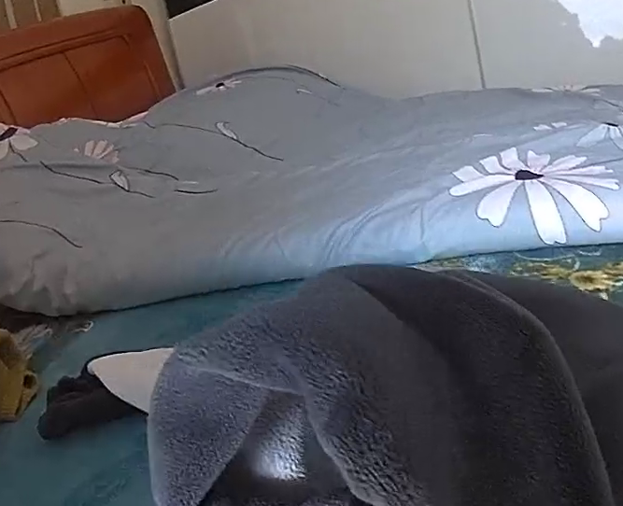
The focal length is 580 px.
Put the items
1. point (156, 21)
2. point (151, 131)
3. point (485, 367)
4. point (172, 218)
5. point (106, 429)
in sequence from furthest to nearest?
1. point (156, 21)
2. point (151, 131)
3. point (172, 218)
4. point (106, 429)
5. point (485, 367)

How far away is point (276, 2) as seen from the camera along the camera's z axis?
185.6 centimetres

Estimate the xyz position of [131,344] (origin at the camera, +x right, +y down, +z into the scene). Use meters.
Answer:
(-0.221, 0.099, 0.668)

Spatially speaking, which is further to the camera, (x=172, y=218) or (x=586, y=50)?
(x=586, y=50)

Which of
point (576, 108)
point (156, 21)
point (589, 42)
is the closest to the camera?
point (576, 108)

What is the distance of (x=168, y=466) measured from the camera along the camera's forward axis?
13.1cm

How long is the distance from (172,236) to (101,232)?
18.7 centimetres

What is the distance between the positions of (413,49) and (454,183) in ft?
4.114

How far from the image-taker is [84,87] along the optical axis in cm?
148.9

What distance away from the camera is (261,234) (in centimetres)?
69.0

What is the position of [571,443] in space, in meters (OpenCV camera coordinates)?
(0.063, 0.045, 0.124)

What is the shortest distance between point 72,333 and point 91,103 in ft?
3.088

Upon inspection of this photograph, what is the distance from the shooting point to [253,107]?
4.561 feet

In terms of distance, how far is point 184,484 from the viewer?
5.10 inches

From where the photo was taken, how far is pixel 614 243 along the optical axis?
521 mm

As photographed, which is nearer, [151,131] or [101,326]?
[101,326]

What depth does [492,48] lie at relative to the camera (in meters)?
1.661

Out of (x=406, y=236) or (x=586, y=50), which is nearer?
(x=406, y=236)

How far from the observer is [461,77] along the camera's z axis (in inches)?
68.42

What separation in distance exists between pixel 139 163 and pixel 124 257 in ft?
1.210

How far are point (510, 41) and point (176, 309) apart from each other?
1.398 metres

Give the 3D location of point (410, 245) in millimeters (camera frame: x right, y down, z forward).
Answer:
(102, -9, 593)

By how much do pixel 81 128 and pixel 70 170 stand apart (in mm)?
181
